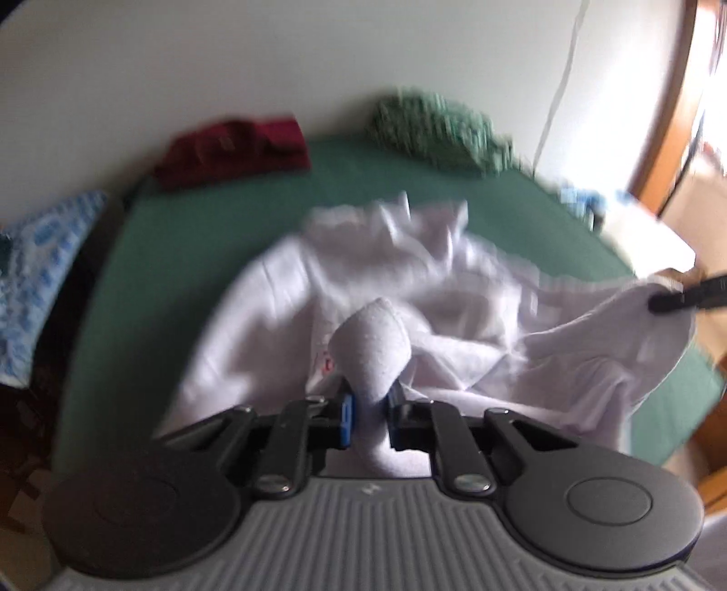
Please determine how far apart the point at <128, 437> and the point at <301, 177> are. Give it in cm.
roughly 46.6 cm

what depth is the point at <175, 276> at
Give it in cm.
roughly 34.8 cm

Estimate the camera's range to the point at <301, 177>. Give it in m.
roughly 0.535 m

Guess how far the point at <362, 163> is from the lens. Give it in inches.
roughly 23.3 in

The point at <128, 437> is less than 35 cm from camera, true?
yep

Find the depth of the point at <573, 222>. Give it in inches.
roughly 20.5 in

